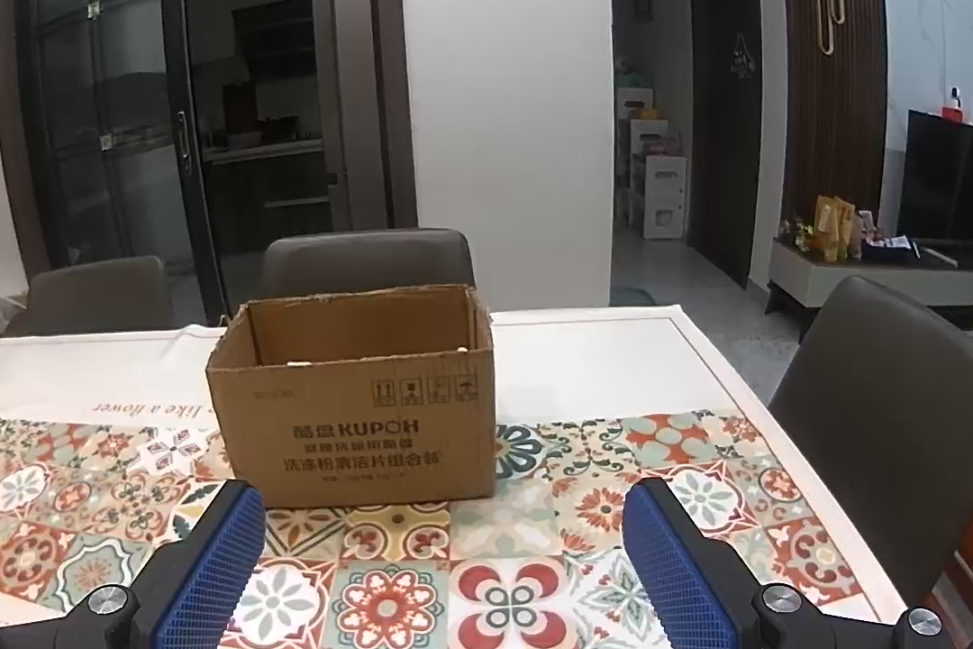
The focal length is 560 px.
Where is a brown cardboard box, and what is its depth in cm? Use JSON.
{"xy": [381, 411], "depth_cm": 43.5}
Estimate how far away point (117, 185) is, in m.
1.71
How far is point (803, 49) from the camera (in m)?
1.93
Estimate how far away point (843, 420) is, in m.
0.54
